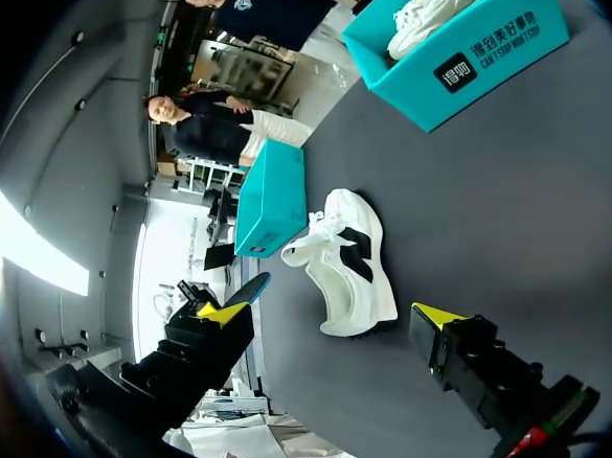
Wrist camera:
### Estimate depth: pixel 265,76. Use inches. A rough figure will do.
Maybe 169in.

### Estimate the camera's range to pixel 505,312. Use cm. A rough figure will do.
That's 17cm.

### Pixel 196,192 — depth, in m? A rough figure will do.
I'd say 4.59m.

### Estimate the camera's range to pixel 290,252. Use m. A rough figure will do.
The depth is 0.35m.

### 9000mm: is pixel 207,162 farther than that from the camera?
nope

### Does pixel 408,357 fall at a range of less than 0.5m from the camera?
yep

